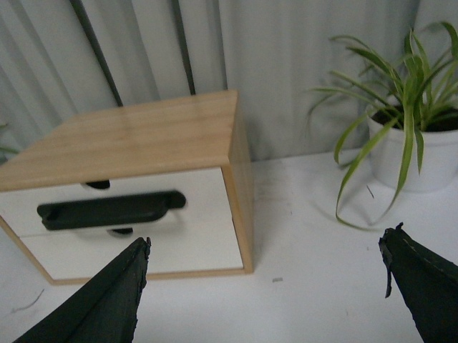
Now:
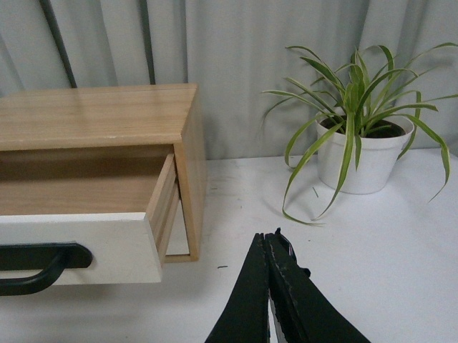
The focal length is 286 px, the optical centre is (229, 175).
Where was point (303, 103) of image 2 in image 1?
[352, 97]
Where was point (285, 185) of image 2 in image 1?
[337, 187]
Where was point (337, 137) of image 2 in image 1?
[394, 133]
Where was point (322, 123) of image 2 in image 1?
[374, 117]
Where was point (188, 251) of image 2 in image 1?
[242, 264]
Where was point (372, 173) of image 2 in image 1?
[437, 169]
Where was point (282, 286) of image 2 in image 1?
on the gripper
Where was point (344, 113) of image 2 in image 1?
[399, 104]
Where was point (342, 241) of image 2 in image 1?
hidden
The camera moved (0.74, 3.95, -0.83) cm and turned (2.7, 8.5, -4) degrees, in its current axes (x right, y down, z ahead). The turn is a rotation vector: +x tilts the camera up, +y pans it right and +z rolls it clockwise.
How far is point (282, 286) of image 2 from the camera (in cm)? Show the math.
Same point in image 1: it moves with the camera, so can't triangulate
Depth ≈ 7.4 cm
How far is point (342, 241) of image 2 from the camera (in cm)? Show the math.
Same point in image 1: hidden, so can't triangulate
Depth ≈ 46.3 cm
